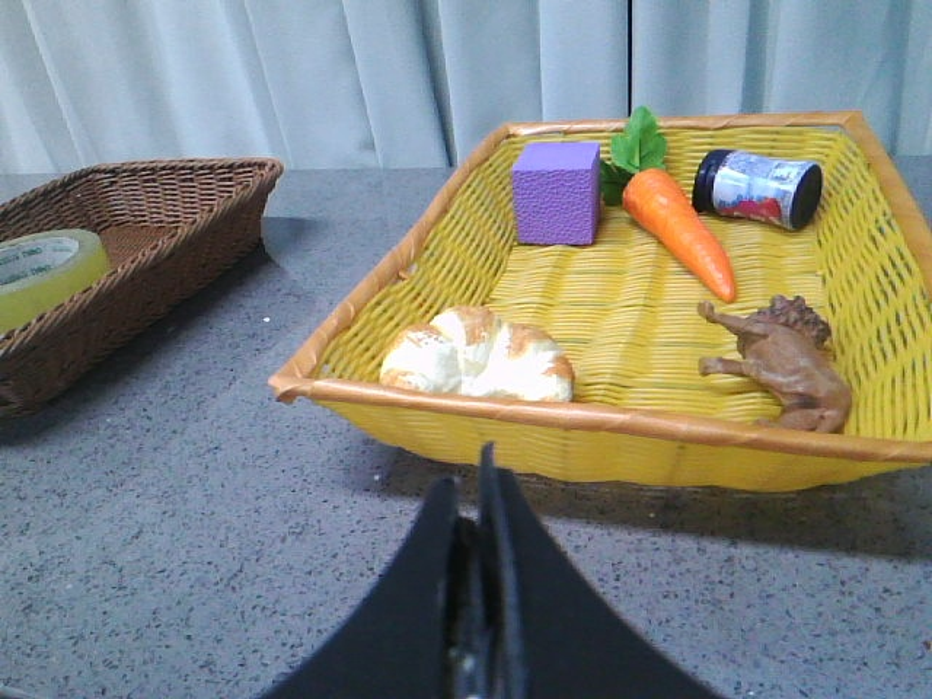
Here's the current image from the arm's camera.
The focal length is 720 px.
Looking at the picture, what's the actual width of the dark printed can in inches? -> 1.7
Looking at the picture, what's the actual width of the purple block in inches? -> 2.5
which of the basket @ (645, 421) and the dark printed can does the camera see from farther away -> dark printed can
